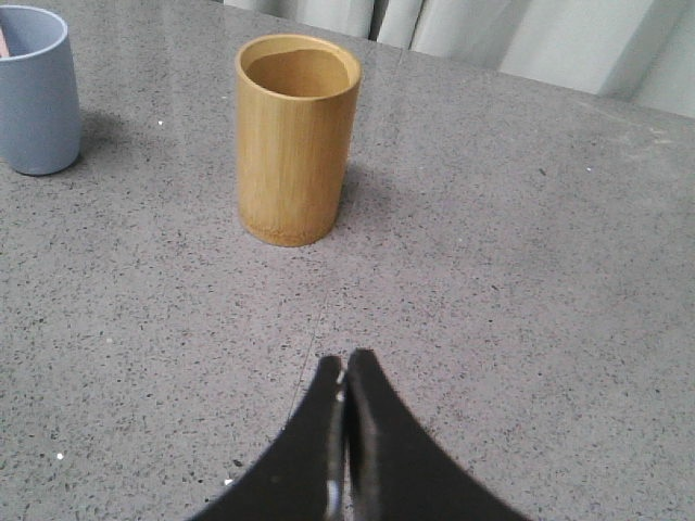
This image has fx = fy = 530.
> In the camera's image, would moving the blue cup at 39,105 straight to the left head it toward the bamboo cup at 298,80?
No.
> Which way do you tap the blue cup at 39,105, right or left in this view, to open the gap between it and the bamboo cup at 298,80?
Left.
